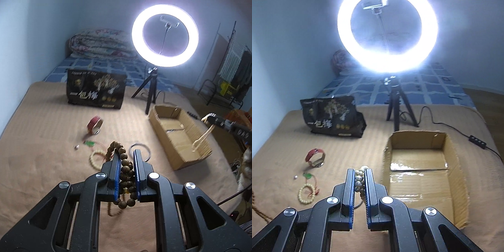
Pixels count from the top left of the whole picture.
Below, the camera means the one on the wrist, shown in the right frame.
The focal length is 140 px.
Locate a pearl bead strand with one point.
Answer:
[359,181]

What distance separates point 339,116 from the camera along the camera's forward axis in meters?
0.46

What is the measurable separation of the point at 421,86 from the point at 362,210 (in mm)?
754

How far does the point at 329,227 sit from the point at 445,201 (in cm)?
29.6

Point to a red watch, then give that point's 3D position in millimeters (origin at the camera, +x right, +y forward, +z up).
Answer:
(315,160), at (-195, 403, -110)

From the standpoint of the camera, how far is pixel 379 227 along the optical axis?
6.4 cm

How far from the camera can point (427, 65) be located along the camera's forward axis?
1228 mm

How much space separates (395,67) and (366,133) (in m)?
0.25

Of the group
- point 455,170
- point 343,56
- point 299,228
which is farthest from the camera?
point 343,56

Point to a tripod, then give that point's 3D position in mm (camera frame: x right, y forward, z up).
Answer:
(396, 107), at (56, 418, 55)

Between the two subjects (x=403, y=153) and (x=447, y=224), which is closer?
(x=447, y=224)

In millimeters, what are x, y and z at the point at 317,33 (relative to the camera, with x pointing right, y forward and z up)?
(-458, 880, 770)

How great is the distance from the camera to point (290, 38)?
0.62 meters

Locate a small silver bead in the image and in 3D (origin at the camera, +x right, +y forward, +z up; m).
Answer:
(295, 177), at (-0.250, 0.356, -0.157)

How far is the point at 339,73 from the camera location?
1184mm

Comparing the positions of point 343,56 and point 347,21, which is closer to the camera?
point 347,21

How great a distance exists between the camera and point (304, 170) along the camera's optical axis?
38.2 cm

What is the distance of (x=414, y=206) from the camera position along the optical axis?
26.6cm

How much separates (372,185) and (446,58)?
5.624ft

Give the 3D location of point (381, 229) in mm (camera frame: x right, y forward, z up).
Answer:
(4, 64, -58)

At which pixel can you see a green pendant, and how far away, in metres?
[308, 175], 0.364 metres

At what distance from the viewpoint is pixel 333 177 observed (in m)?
0.36

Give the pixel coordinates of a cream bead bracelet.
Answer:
(307, 194)
